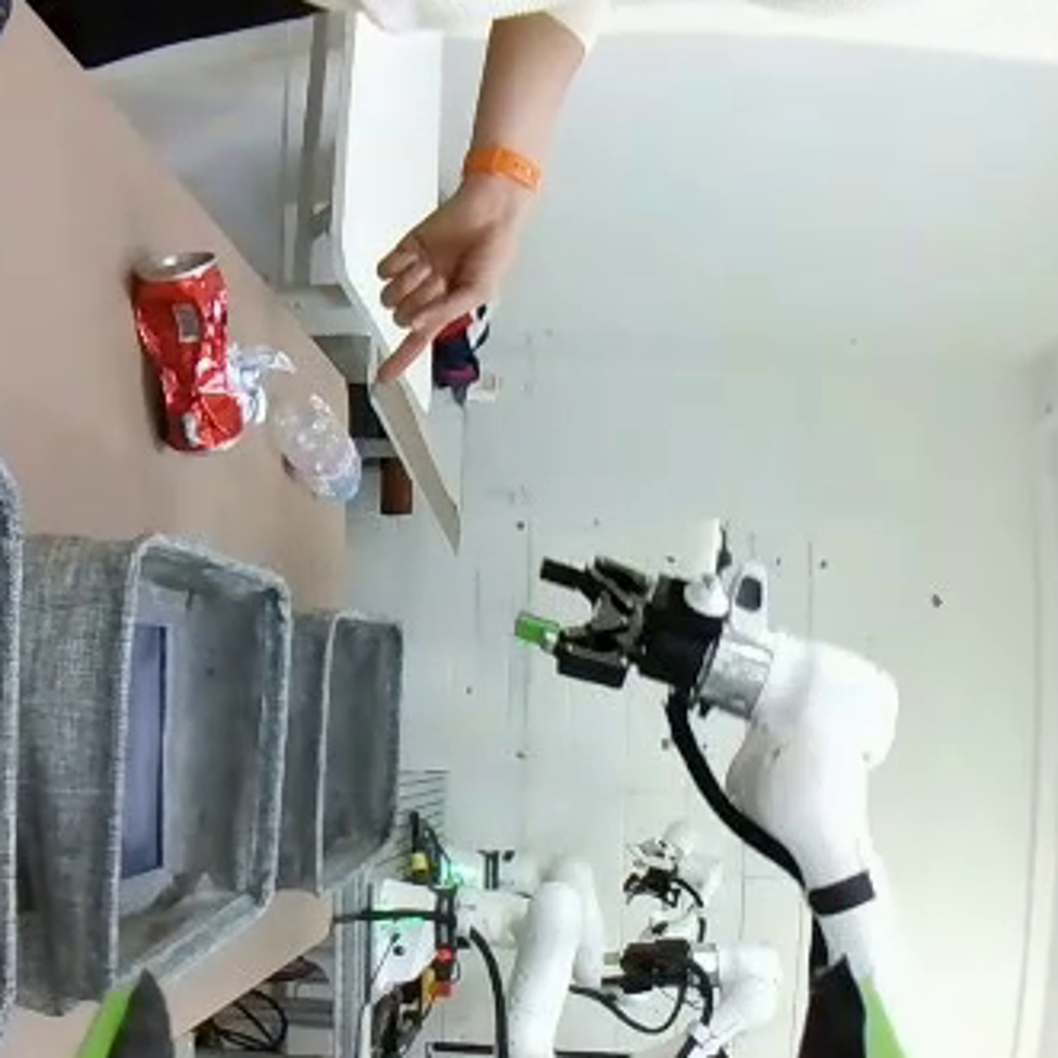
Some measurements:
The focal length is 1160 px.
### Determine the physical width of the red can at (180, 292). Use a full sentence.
Measured across, the red can at (180, 292) comes to 0.051 m.

